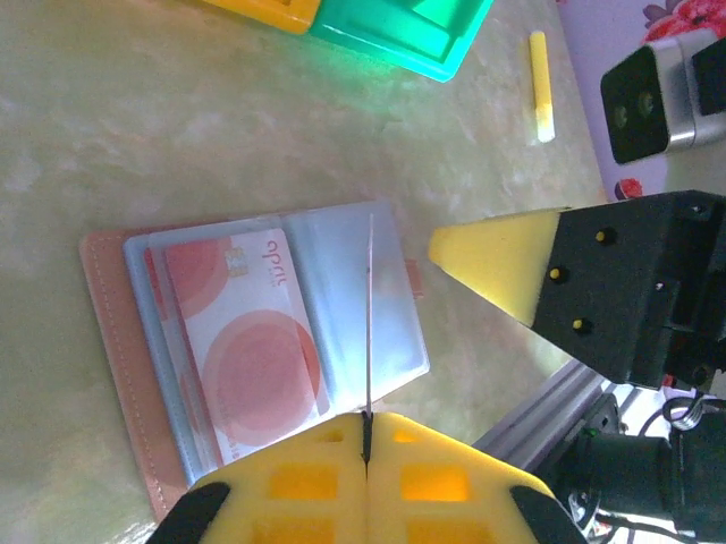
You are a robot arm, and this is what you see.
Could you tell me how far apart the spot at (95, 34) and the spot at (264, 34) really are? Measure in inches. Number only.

3.3

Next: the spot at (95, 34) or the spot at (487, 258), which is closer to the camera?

spot at (487, 258)

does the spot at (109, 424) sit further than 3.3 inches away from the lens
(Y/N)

Y

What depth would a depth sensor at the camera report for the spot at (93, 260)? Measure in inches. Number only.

6.1

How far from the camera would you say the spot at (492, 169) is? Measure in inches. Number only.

14.9

